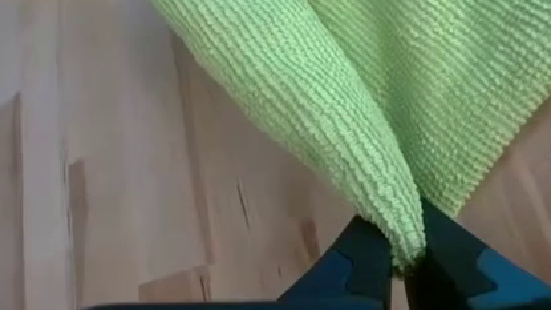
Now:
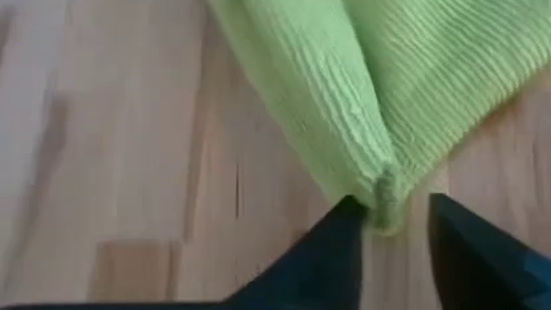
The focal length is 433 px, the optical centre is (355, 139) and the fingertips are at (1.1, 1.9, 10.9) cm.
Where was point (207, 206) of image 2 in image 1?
[221, 228]
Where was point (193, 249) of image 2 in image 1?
[218, 268]
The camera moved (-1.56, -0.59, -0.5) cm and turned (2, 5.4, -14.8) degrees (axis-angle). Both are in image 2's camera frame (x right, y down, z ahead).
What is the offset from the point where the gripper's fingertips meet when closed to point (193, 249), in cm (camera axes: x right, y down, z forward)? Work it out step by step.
Match in image 1: (218, 268)
Lens distortion: small
Without the rotation = (218, 268) rotated by (-2, -5.4, 14.8) degrees = (138, 243)
Parallax in x = 138 - 193 = -55 px
Pixels from centre = 138 - 355 = -217 px
Depth = (focal length * move right - pixels from centre * move ahead) / parallax = (433 * (-1.56) - (-217) * (-0.5)) / (-55) = (-675.48 - 108.5) / (-55) = -783.98 / (-55) = 14.3 cm
Right of the camera = (x - centre x) * depth / focal length = (193 - 355) * 14.3 / 433 = -5.4 cm
Down from the camera = (y - centre y) * depth / focal length = (249 - 139) * 14.3 / 433 = 3.6 cm
Offset = (right, down, depth) - fingertips = (-5.4, 3.6, 14.3) - (1.1, 1.9, 10.9) = (-6.5, 1.7, 3.4) cm
If I closed now, would that point be between the fingertips? no
